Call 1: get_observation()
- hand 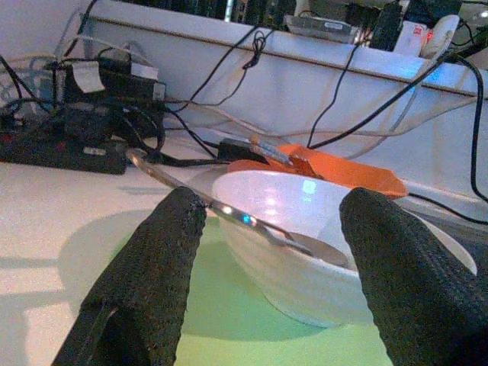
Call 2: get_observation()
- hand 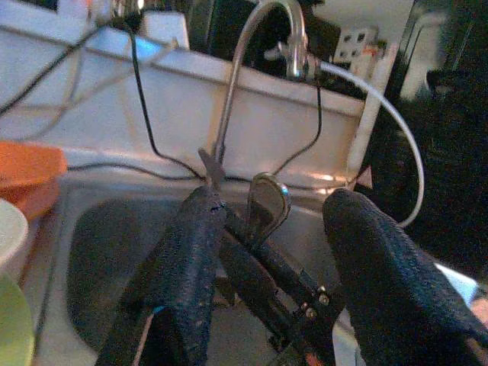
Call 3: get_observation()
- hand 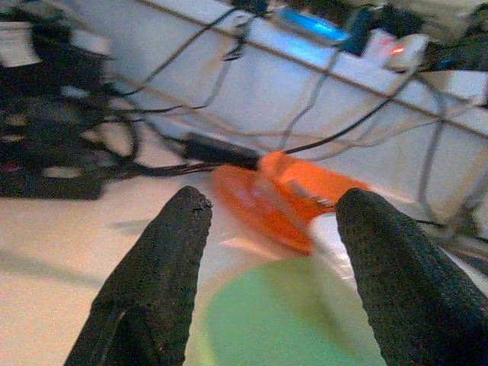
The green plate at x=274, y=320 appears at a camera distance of 216 mm.
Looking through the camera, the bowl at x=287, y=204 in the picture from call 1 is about 265 mm away.
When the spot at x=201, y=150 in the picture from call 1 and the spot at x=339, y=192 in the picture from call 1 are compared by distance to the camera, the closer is the spot at x=339, y=192 in the picture from call 1.
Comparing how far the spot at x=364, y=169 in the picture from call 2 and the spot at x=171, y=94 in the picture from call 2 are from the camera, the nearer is the spot at x=171, y=94 in the picture from call 2.
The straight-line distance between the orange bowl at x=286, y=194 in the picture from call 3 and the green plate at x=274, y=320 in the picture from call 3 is 142 mm.
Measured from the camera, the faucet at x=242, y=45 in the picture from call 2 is 524 mm away.
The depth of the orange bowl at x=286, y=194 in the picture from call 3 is 327 mm.
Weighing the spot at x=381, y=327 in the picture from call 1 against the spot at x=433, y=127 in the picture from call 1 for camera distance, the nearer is the spot at x=381, y=327 in the picture from call 1.
